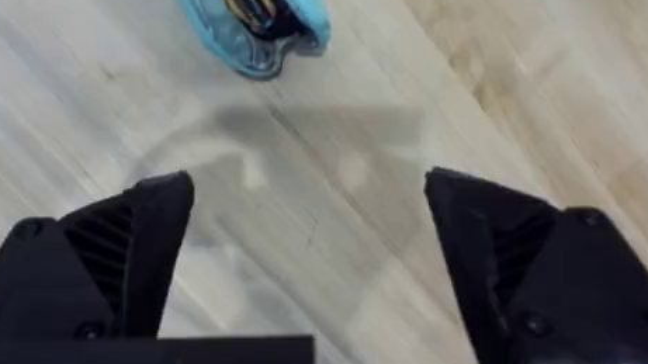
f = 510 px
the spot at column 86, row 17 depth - 364 millimetres
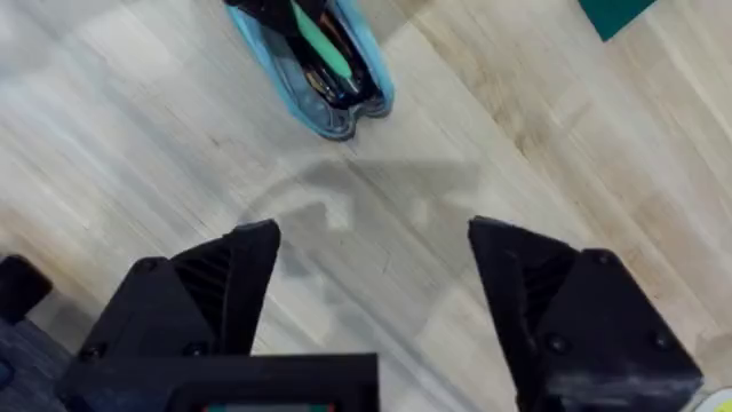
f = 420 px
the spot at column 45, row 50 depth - 360 millimetres
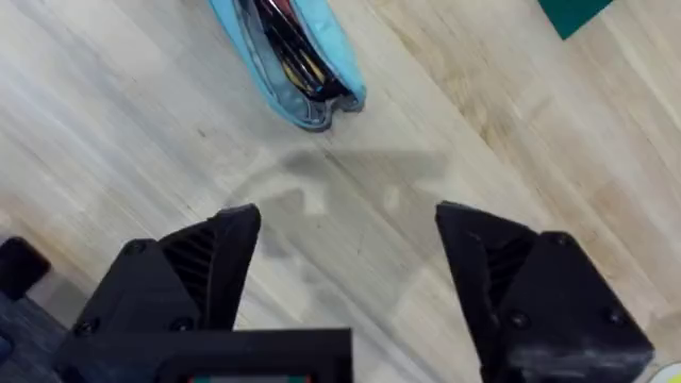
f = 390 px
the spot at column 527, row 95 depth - 421 millimetres
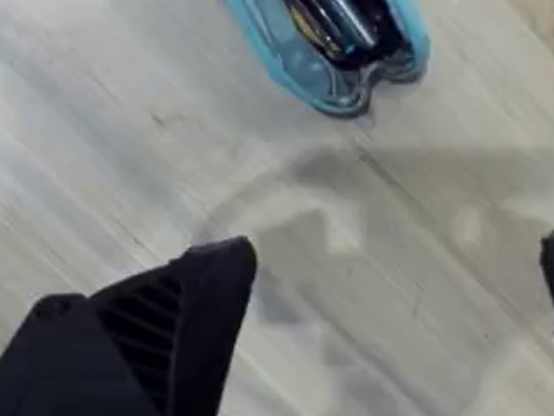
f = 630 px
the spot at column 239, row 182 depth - 408 millimetres
